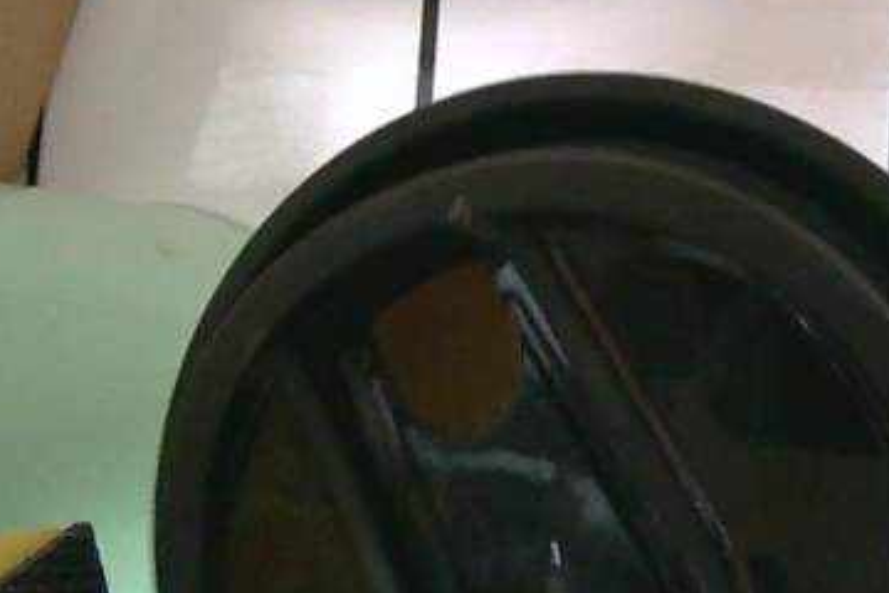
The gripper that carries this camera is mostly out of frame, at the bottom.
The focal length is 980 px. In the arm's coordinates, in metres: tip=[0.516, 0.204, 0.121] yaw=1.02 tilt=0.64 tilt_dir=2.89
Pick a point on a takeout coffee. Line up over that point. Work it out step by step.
Takeout coffee: at (601, 428)
Where the gripper would land: (571, 575)
Gap right in the image ≈ 0.006 m
Gap up in the image ≈ 0.015 m
Image right, in the arm's axes = (cos(yaw), sin(yaw)) = (cos(1.02), sin(1.02)) = (0.523, 0.852)
Image up, in the arm's axes = (-sin(yaw), cos(yaw)) = (-0.852, 0.523)
Move = gap right · image right + gap up · image up = 0.006 · (0.523, 0.852) + 0.015 · (-0.852, 0.523) = (-0.010, 0.013) m
New position = tip + move = (0.516, 0.204) + (-0.010, 0.013) = (0.506, 0.217) m
Distance to move = √((-0.010)² + 0.013²) = 0.016 m
Lined up to begin with (within 0.02 m)? 0.016 < 0.02, so yes
